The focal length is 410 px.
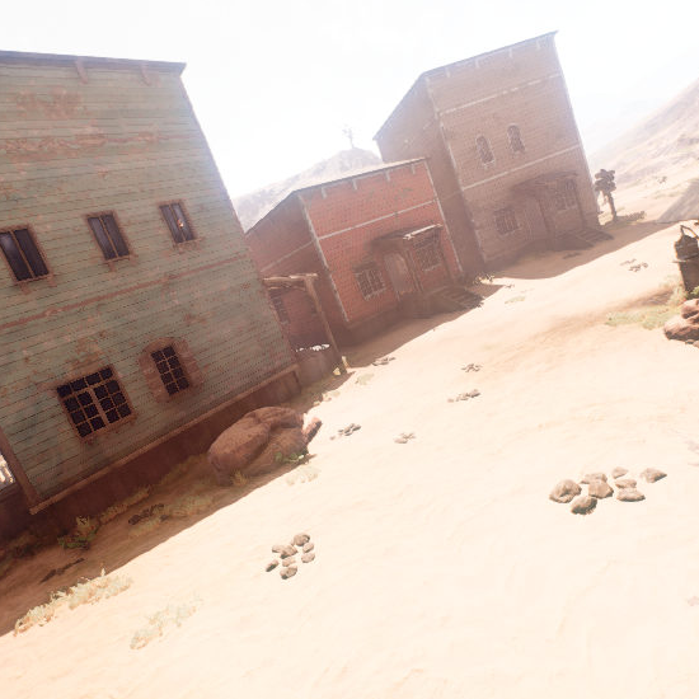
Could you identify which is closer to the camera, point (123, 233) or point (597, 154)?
point (123, 233)

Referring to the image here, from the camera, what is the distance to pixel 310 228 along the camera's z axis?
1714 cm

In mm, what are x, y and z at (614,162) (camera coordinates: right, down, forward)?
(40397, -28774, 63611)

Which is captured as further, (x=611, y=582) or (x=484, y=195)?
(x=484, y=195)

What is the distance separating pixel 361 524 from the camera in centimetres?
457

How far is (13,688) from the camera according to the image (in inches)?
148

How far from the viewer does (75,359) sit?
975cm

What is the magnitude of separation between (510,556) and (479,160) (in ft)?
75.9

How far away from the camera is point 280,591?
3830 mm

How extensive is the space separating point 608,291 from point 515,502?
34.1 feet

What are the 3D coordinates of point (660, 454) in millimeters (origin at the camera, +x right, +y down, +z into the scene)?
(2918, 983, 3992)

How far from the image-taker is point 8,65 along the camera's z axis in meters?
9.41

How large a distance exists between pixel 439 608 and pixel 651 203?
33.2 metres

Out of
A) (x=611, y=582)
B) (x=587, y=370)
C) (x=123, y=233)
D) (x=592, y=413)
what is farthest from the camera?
(x=123, y=233)

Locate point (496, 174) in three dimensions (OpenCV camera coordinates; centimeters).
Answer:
(801, -962, 2253)

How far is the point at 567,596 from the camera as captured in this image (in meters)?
2.50

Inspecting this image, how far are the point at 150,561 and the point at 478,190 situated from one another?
74.0ft

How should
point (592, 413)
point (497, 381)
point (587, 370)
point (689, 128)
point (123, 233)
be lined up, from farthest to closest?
point (689, 128) → point (123, 233) → point (497, 381) → point (587, 370) → point (592, 413)

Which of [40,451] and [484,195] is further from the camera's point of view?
[484,195]

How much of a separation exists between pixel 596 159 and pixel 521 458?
284ft

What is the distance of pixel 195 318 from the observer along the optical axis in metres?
11.9

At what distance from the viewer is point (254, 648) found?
10.2 feet

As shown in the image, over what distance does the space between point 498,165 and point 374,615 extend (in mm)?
24256
